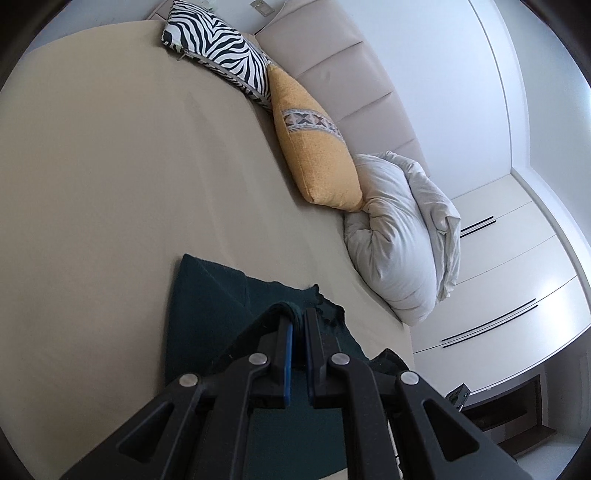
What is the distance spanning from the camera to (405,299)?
690 mm

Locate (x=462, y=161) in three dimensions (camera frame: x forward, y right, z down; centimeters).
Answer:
(164.5, 163.8, -92.8)

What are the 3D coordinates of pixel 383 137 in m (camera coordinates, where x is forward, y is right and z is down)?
(1.452, 0.664, -0.892)

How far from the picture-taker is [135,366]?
0.116m

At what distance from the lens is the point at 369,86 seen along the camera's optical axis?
1.164 metres

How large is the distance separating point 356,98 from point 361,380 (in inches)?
64.99

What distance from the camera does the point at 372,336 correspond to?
0.558 m

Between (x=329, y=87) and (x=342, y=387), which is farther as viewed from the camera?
(x=329, y=87)

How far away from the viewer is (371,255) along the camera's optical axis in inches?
23.90

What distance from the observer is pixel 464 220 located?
1854 mm

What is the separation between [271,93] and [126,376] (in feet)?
2.002

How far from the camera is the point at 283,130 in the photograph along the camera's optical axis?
45.3cm

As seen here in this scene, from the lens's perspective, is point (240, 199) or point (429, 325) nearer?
point (240, 199)

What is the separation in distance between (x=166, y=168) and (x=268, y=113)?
0.452m

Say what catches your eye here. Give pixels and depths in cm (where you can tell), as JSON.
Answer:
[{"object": "rolled white duvet", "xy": [399, 251], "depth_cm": 56.3}, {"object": "padded headboard", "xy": [351, 70], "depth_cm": 108.2}, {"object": "beige bed", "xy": [111, 185], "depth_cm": 14.0}, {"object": "zebra-striped cushion", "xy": [218, 48]}, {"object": "dark green garment", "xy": [207, 307], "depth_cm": 17.9}, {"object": "yellow cushion", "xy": [314, 155], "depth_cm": 44.1}]

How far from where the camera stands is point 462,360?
1361 millimetres

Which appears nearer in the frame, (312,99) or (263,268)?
(263,268)

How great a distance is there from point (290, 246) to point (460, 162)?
89.06 inches
